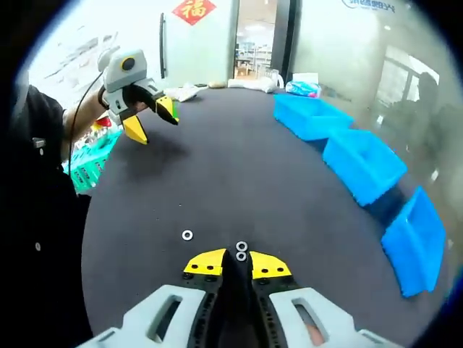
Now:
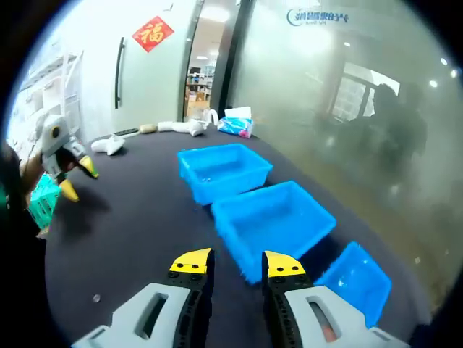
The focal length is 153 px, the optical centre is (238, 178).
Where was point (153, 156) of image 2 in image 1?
[235, 102]
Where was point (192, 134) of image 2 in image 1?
[265, 91]
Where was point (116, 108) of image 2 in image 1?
[163, 78]
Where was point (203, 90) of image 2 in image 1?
[244, 66]
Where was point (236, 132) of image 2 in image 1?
[306, 94]
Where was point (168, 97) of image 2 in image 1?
[217, 67]
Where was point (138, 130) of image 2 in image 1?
[206, 85]
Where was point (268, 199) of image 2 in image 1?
[356, 141]
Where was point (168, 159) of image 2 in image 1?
[253, 106]
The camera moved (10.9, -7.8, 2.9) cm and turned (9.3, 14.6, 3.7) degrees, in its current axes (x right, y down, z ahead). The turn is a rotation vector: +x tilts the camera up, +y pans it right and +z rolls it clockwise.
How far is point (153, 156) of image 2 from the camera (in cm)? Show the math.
Same point in image 1: (235, 102)
Lens distortion: too large to triangulate
Depth ≈ 36.2 cm
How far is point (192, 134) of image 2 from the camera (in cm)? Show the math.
Same point in image 1: (265, 91)
Lens distortion: too large to triangulate
Depth ≈ 49.9 cm
